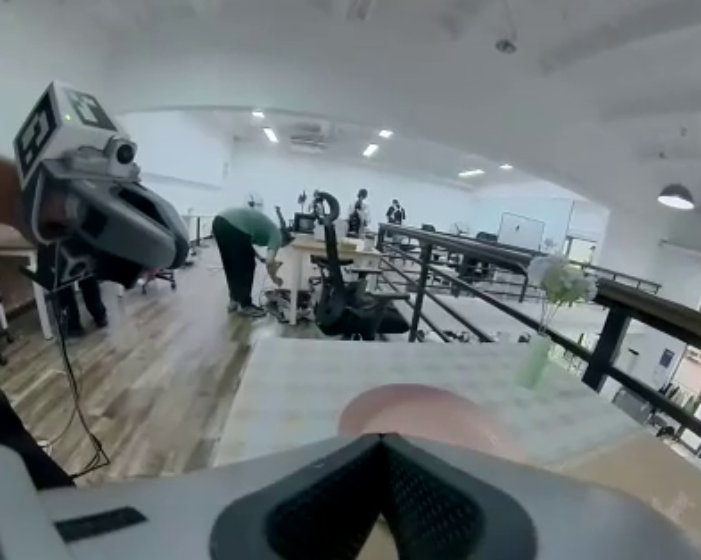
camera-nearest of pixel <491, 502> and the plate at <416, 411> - Pixel <491, 502>
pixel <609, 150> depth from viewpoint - 278cm
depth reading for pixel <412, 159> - 488cm
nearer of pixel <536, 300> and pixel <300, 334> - Pixel <300, 334>
